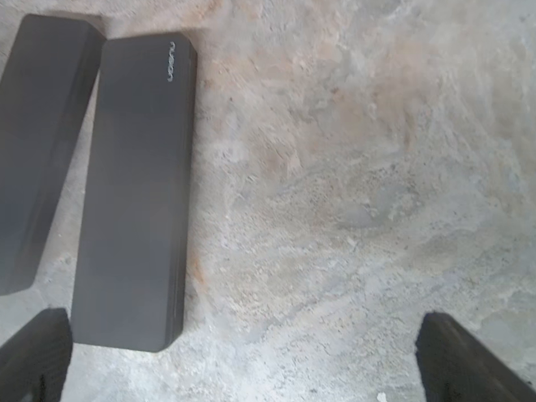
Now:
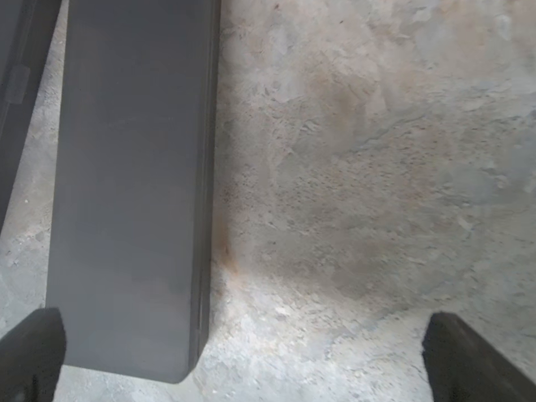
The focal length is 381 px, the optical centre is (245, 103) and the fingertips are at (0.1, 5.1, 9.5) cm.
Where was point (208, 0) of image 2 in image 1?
[184, 97]
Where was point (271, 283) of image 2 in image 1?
[226, 288]
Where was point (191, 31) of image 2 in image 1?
[173, 118]
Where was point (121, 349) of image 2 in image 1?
[118, 331]
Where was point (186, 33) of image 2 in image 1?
[169, 118]
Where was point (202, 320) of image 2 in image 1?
[176, 310]
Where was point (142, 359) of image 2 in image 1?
[132, 337]
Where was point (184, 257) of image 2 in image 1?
[164, 264]
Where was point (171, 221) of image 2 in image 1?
[157, 241]
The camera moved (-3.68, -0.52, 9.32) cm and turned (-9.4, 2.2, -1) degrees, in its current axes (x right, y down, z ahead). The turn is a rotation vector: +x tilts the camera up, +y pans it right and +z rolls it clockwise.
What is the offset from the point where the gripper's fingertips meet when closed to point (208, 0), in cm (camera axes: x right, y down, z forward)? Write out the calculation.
Same point in image 1: (184, 97)
Lens distortion: small
With the camera's turn undone = (184, 97) rotated by (9.4, -2.2, 1) degrees = (168, 32)
Parallax in x = 168 − 208 = -40 px
Pixels from centre = 168 − 245 = -77 px
Depth = (focal length × move right − pixels from centre × move ahead) ÷ parallax = (381 × (-3.68) − (-77) × 9.32) ÷ (-40) = (-1402.08 − (-717.64)) ÷ (-40) = -684.44 ÷ (-40) = 17.1 cm
Right of the camera ≈ -1.7 cm
Down from the camera ≈ -4.3 cm
Offset = (right, down, depth) − fingertips = (-1.7, -4.3, 17.1) − (0.1, 5.1, 9.5) = (-1.8, -9.4, 7.6) cm
Between the fingers? no
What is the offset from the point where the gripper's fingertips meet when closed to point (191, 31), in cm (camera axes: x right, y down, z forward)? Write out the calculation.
Same point in image 1: (173, 118)
Lens distortion: small
With the camera's turn undone = (173, 118) rotated by (9.4, -2.2, 1) degrees = (157, 54)
Parallax in x = 157 − 191 = -34 px
Pixels from centre = 157 − 245 = -88 px
Depth = (focal length × move right − pixels from centre × move ahead) ÷ parallax = (381 × (-3.68) − (-88) × 9.32) ÷ (-34) = (-1402.08 − (-820.16)) ÷ (-34) = -581.92 ÷ (-34) = 17.1 cm
Right of the camera ≈ -2.4 cm
Down from the camera ≈ -3.0 cm
Offset = (right, down, depth) − fingertips = (-2.4, -3.0, 17.1) − (0.1, 5.1, 9.5) = (-2.5, -8.1, 7.6) cm
Between the fingers? no
